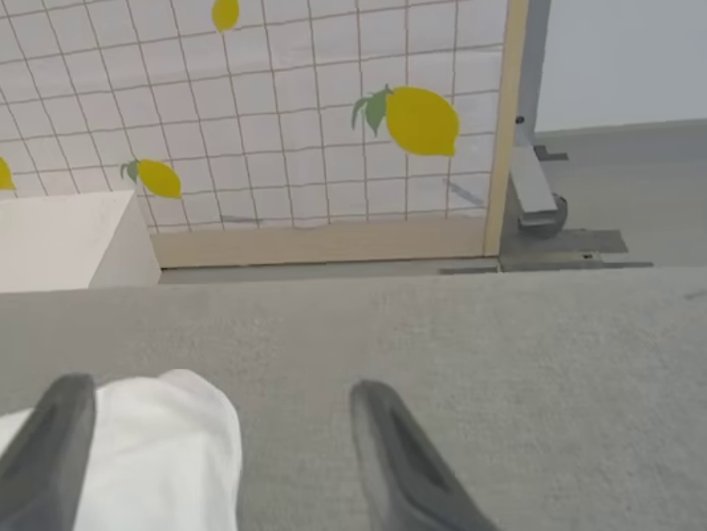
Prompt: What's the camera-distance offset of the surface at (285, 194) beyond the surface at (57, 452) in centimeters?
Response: That's about 77.4 cm.

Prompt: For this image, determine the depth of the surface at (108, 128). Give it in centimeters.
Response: Depth: 79.5 cm.

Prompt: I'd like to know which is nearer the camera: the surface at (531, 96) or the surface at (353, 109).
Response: That's the surface at (353, 109).

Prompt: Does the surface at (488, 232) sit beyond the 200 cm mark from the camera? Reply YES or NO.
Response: NO

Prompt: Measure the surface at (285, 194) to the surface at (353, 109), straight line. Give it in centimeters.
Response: Estimated: 13.9 cm.

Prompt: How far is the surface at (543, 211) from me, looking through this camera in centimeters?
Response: Roughly 86.8 cm.

